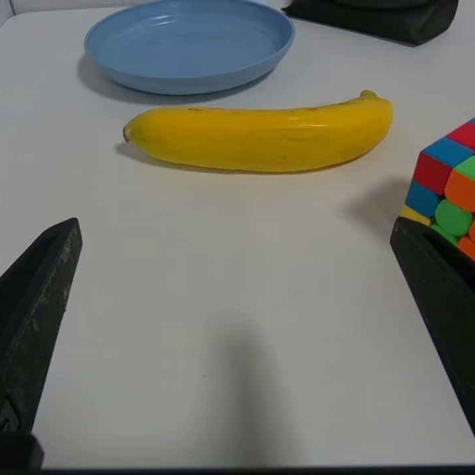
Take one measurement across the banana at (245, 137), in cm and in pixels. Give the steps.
Real size ≈ 17.2 cm
Edges: (137, 147), (389, 126)
Size in the image = sqrt((389 - 137)^2 + (147 - 126)^2) = 253 px
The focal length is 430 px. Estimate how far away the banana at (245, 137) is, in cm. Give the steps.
Depth = focal length * real size / size in the image = 430 * 17.2 / 253 = 29.2 cm
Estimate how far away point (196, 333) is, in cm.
20.6
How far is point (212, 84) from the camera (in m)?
0.35
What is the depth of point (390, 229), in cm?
24.9
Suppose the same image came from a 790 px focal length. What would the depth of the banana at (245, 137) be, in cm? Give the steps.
Depth = focal length * real size / size in the image = 790 * 17.2 / 253 = 53.7 cm
